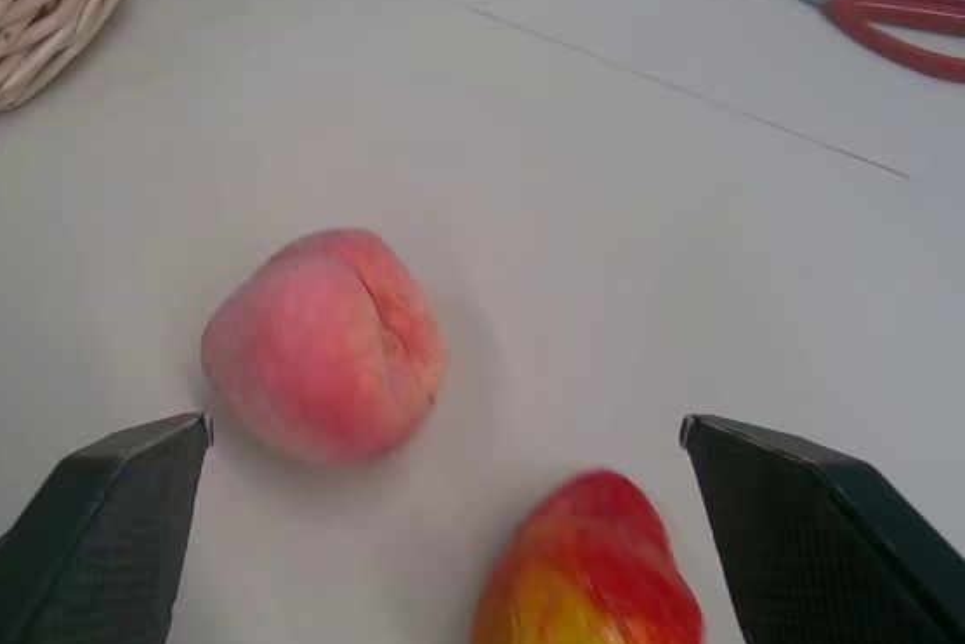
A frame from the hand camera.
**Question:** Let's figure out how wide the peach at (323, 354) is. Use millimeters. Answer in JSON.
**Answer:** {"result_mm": 60}

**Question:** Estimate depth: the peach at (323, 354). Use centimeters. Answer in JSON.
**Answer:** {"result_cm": 16.5}

